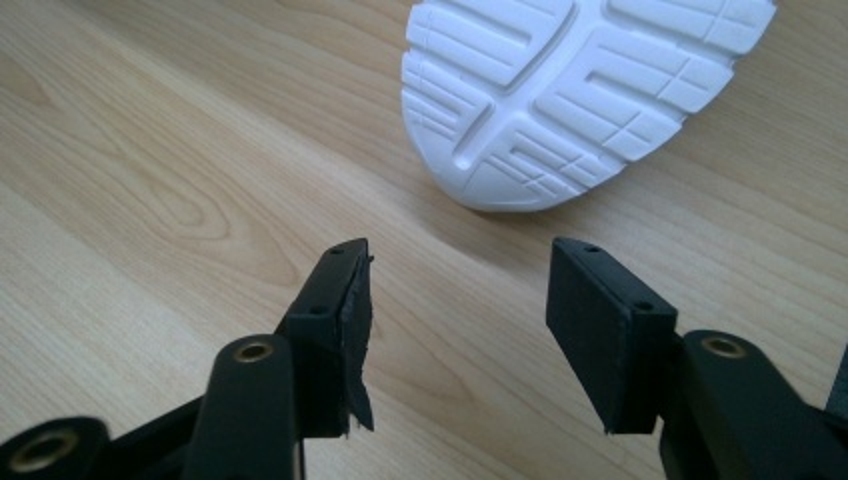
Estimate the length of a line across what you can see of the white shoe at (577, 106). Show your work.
True size: about 9.1 cm
Opposite edges: (403, 106), (705, 106)
Size in the image = 705 - 403 = 302 px
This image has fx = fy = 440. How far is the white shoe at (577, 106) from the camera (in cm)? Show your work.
Distance = focal length * true size / size in the image = 440 * 9.1 / 302 = 13.3 cm
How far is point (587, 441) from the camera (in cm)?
14.5
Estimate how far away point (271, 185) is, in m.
0.18
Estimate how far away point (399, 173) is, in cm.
18.3
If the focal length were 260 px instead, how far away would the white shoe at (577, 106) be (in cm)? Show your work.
Distance = focal length * true size / size in the image = 260 * 9.1 / 302 = 7.8 cm
